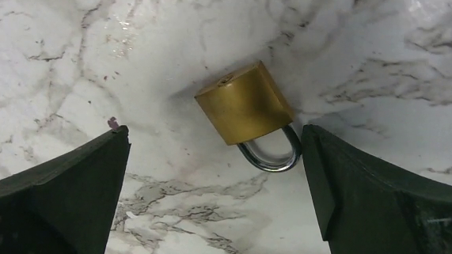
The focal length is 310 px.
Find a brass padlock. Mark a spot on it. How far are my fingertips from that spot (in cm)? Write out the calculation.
Where the fingertips would meet: pixel (216, 134), depth: about 14.9 cm
Brass padlock: pixel (244, 104), depth: about 13.6 cm
Forward = object depth - fingertip depth = 13.6 - 14.9 = -1.3 cm
Right of the fingertips: about 1.3 cm
Down from the fingertips: about -1.5 cm
Total distance = sqrt(forward^2 + right^2 + down^2) = sqrt((-1.3)^2 + 1.3^2 + (-1.5)^2) = 2.4 cm
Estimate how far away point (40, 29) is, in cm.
17.0
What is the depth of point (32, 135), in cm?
21.2
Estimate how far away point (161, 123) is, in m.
0.175
